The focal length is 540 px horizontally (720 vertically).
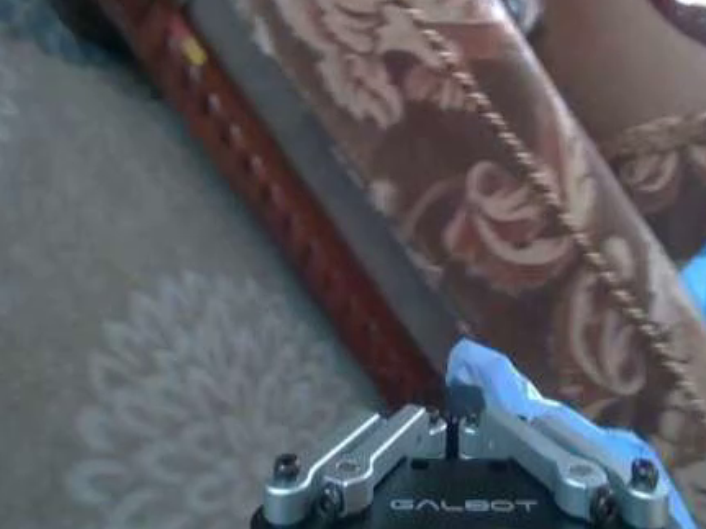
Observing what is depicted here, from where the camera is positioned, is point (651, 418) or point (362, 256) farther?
point (362, 256)

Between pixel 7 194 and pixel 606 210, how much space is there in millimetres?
679

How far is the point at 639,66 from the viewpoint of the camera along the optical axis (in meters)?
1.269

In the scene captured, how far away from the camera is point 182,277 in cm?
75.1

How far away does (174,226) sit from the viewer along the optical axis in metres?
0.781

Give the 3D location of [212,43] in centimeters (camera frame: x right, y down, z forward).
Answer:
(-18.4, -22.0, 71.9)

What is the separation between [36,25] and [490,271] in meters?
0.657

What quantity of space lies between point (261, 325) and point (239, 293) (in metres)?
0.046

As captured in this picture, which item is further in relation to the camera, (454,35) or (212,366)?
(212,366)

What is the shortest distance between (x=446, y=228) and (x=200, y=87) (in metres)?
0.364

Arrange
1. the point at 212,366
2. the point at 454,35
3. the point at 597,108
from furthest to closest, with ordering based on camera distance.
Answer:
the point at 597,108
the point at 212,366
the point at 454,35

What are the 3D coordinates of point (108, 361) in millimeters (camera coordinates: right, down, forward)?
(-266, 78, 630)

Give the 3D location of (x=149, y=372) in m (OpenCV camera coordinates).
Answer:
(-0.233, 0.093, 0.659)

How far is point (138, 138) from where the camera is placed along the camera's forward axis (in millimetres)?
808

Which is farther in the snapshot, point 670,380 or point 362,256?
point 362,256

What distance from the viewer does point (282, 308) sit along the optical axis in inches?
33.69

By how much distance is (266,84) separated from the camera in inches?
27.64

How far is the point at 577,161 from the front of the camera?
59.7 centimetres

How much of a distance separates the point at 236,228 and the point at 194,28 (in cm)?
24.2

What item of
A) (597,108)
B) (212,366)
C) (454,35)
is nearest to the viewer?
(454,35)

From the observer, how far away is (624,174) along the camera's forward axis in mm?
1113

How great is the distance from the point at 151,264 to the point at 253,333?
0.506 feet

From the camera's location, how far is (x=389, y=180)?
0.612m
